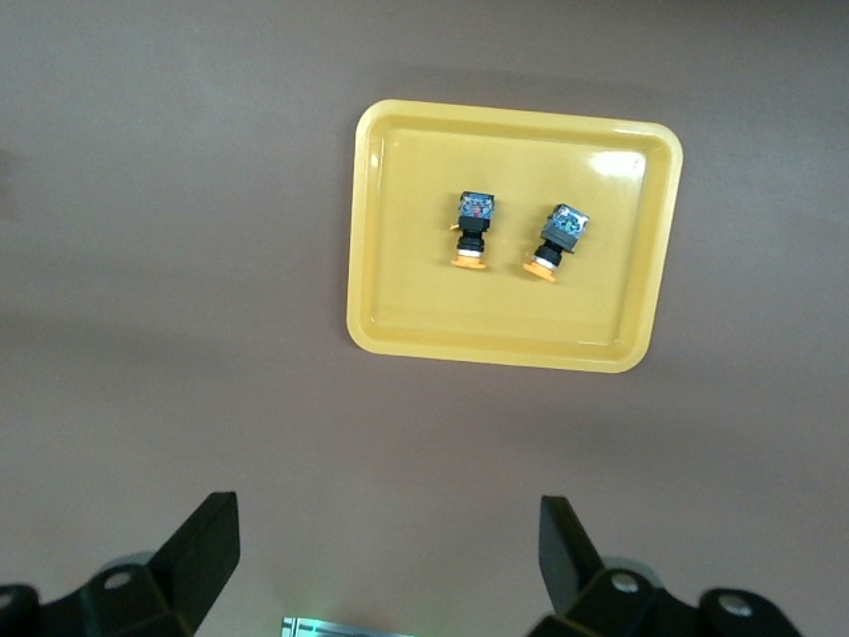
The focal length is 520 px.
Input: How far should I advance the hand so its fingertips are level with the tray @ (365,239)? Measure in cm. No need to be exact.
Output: 41 centimeters forward.
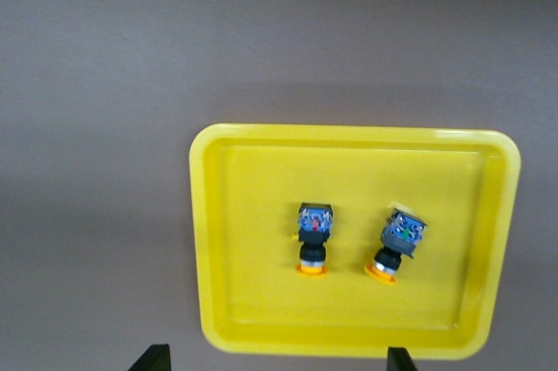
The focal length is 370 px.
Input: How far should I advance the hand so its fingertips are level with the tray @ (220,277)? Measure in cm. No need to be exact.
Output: 27 centimeters forward.
